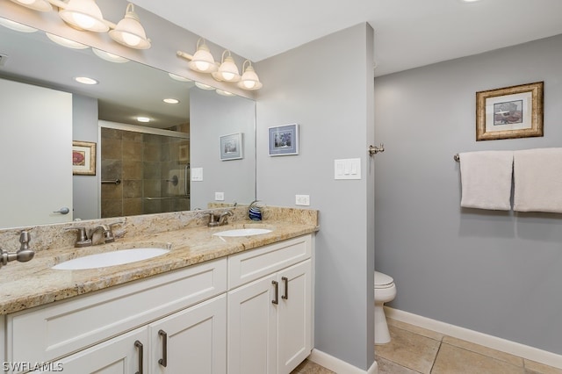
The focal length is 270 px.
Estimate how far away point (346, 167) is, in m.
1.70
